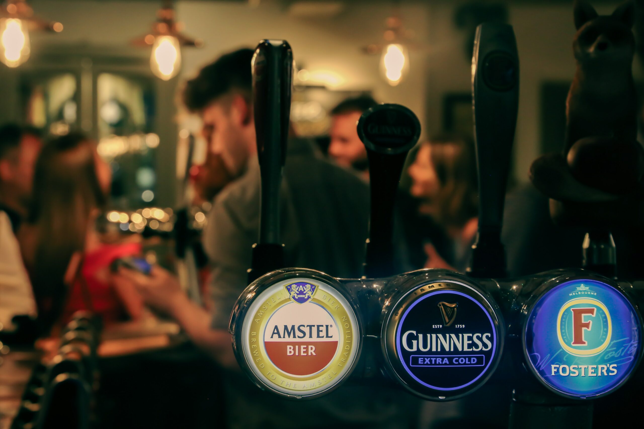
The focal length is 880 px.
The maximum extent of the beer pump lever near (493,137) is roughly 20 cm.
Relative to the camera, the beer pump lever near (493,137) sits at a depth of 71 cm.
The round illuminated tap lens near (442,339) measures 9 cm across.
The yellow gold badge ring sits 64 cm from the camera.
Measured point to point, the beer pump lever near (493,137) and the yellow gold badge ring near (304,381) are 25 cm apart.
